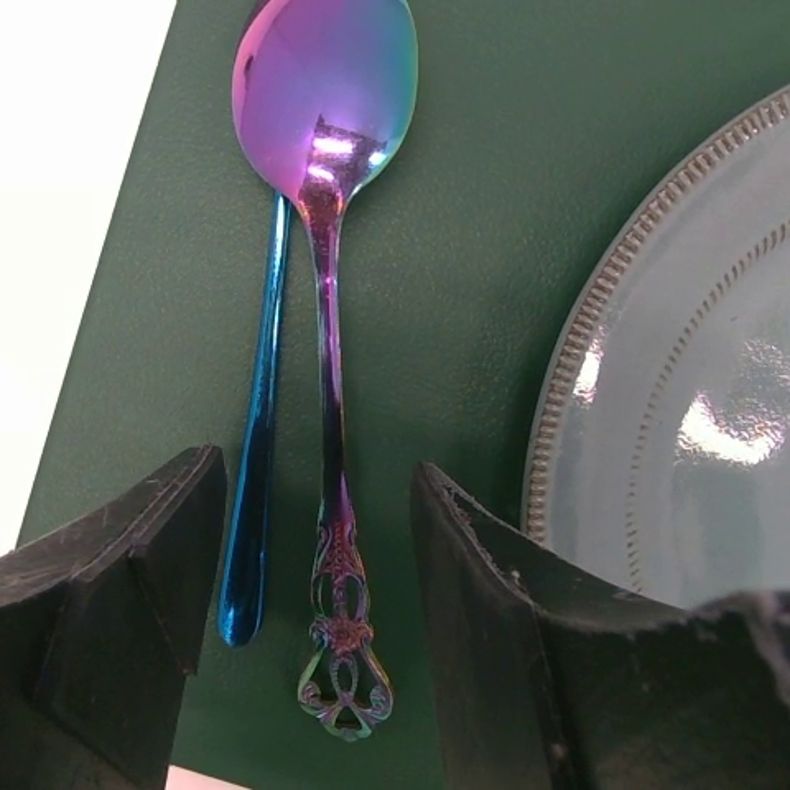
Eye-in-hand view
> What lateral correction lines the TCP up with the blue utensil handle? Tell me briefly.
Just about 0.02 m to the left.
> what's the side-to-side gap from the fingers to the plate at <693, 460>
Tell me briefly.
About 0.09 m to the right.
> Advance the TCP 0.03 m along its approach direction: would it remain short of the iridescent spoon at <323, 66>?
yes
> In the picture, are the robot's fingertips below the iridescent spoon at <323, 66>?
Yes.
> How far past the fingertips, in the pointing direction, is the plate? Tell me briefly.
Approx. 0.01 m.
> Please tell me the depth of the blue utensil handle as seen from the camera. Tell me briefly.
Roughly 0.17 m.
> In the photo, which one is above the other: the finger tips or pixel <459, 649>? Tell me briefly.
The finger tips appear above pixel <459, 649> in the photo.
